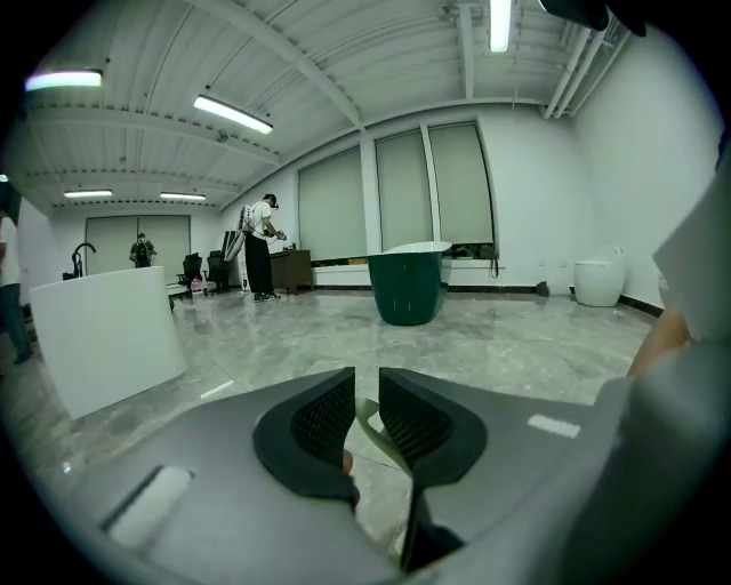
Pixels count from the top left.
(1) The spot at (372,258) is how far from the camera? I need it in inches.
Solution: 44.9 inches
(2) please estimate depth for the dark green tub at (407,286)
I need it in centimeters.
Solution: 107.7 centimeters
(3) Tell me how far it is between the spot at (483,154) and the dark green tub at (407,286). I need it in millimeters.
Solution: 2416 millimeters
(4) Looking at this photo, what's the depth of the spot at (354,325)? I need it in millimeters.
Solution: 1292 millimeters
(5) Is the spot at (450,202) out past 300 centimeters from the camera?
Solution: no
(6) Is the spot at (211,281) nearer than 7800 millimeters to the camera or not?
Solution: yes
